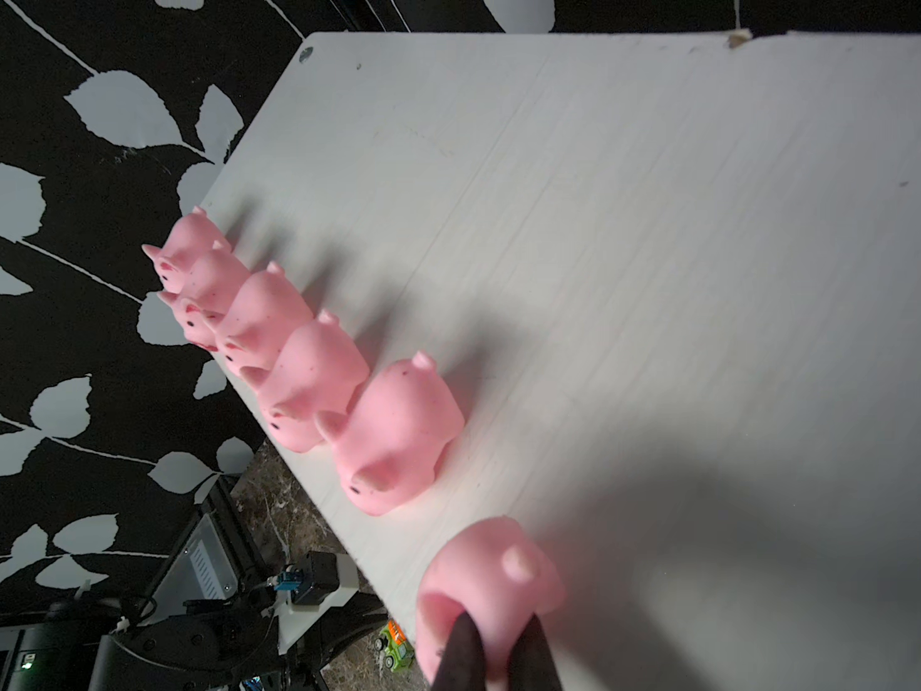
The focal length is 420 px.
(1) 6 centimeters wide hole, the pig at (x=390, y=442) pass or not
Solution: yes
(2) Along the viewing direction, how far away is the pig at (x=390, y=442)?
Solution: ~11.9 centimeters
